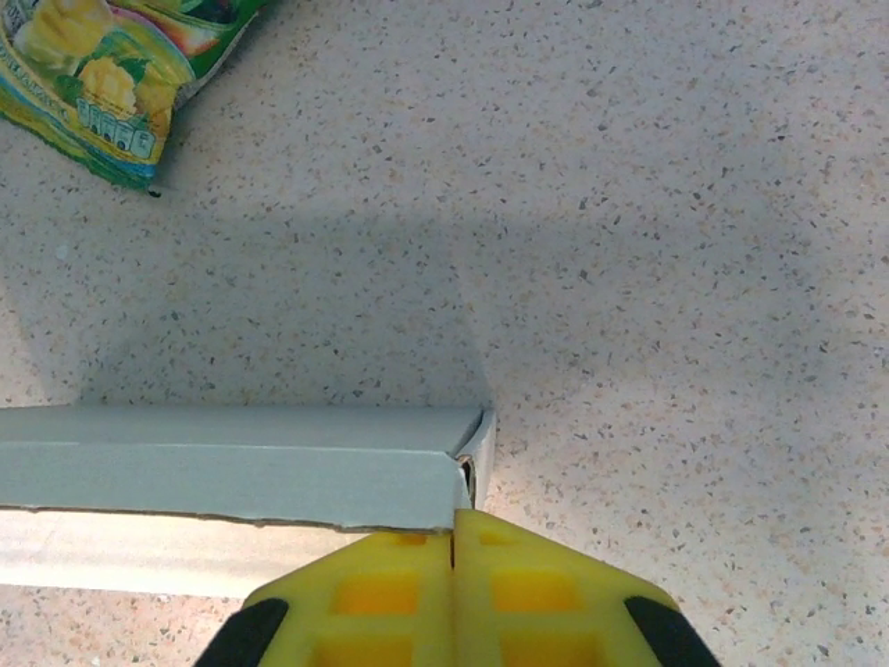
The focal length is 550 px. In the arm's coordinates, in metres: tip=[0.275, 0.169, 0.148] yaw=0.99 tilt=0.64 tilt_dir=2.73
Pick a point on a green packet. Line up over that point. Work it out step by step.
Green packet: pixel (97, 72)
Spot straight below the gripper: (494, 478)
Error right in the image ≈ -0.165 m
Error up in the image ≈ 0.174 m
Image right, in the arm's axes = (cos(yaw), sin(yaw)) = (cos(0.99), sin(0.99)) = (0.549, 0.836)
Image up, in the arm's axes = (-sin(yaw), cos(yaw)) = (-0.836, 0.549)
Move = error right × image right + error up × image up = -0.165 × (0.549, 0.836) + 0.174 × (-0.836, 0.549) = (-0.236, -0.042) m
New position = tip + move = (0.275, 0.169) + (-0.236, -0.042) = (0.039, 0.127) m
Length of the move = √((-0.236)² + (-0.042)²) = 0.240 m
Lined up before moving (within 0.02 m)? 0.240 ≥ 0.02, so no
